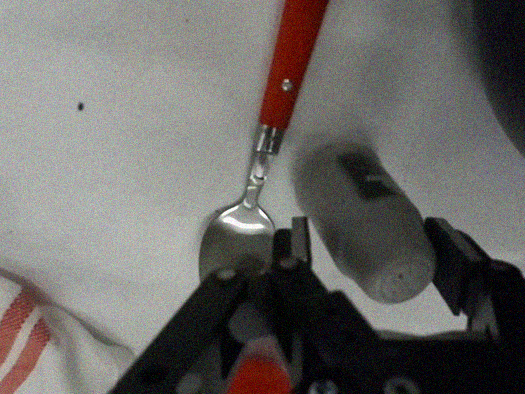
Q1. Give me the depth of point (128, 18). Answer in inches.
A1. 6.2

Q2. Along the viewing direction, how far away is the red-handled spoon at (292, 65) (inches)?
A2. 6.4

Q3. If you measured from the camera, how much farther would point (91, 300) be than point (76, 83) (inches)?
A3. 2.1

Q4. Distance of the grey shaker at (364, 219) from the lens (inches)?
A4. 5.9

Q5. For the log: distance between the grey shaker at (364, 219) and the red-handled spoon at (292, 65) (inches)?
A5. 2.7

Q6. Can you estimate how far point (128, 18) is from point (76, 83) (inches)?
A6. 1.3

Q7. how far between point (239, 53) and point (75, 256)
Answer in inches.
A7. 5.0

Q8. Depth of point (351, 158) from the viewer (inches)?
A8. 7.0

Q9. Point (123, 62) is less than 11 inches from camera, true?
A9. yes

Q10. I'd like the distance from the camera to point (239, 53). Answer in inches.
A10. 6.6

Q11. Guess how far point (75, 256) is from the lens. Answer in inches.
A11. 8.1

